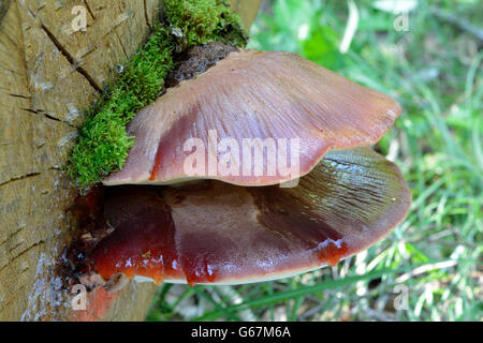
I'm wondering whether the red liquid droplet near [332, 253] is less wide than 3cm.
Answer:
Yes.
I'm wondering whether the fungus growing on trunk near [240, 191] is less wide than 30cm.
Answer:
Yes.
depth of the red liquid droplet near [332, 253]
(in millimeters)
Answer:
331mm.
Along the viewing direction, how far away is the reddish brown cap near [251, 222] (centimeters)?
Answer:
34.0cm.
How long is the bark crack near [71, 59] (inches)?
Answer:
1.7in.
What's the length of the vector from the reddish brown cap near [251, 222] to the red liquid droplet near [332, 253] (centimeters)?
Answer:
4.3cm.
